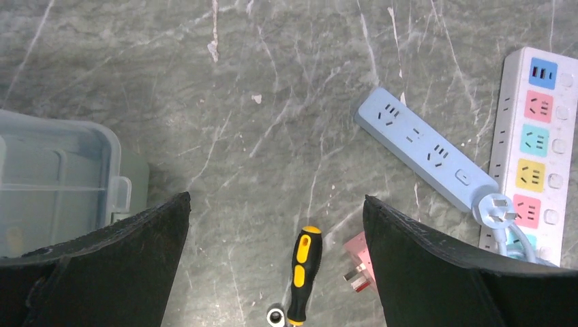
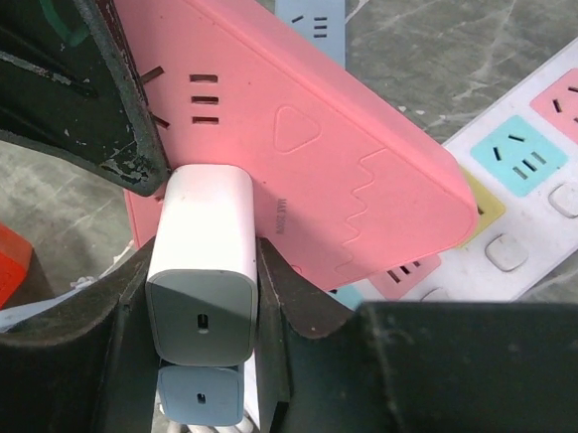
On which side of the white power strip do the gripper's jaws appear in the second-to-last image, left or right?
left
